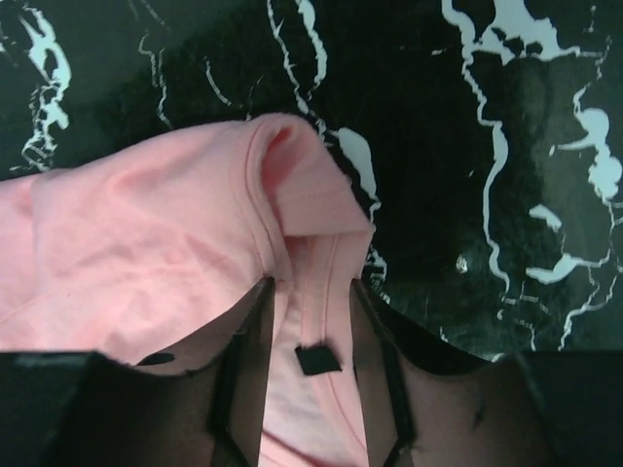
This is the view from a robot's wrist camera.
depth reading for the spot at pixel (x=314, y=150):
12.8 cm
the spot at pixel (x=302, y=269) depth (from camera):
15.3 cm
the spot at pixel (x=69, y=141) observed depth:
15.9 cm
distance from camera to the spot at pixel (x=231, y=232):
14.5 cm
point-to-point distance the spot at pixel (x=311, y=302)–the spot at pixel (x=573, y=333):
9.9 cm
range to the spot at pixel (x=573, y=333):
13.9 cm
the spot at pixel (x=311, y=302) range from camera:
15.8 cm
